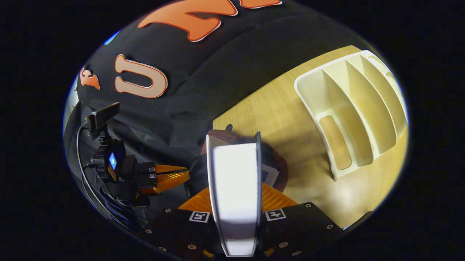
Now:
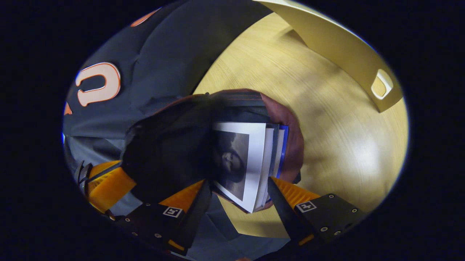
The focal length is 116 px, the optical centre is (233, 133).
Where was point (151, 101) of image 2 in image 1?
[182, 111]
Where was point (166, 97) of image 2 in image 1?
[197, 112]
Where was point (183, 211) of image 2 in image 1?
on the gripper
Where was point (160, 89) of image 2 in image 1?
[196, 105]
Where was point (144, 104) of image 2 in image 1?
[174, 111]
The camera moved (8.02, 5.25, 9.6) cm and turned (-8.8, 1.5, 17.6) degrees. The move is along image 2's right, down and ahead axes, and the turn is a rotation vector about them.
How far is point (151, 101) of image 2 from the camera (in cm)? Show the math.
In image 1: (182, 111)
Lens distortion: too large to triangulate
Depth by eye ~ 45.8 cm
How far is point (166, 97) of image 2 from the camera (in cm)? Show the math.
In image 1: (197, 112)
Lens distortion: too large to triangulate
Depth by eye ~ 49.5 cm
